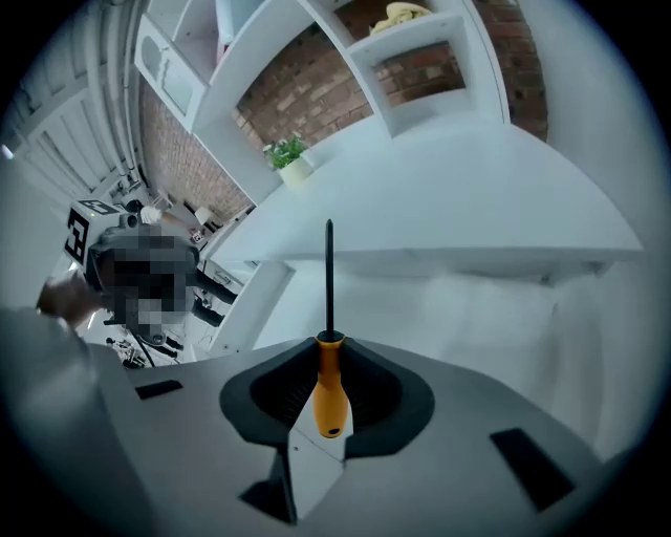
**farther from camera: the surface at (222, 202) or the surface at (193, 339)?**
The surface at (193, 339).

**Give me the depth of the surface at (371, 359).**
Approx. 73mm.

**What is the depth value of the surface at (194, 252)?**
Approx. 155mm.

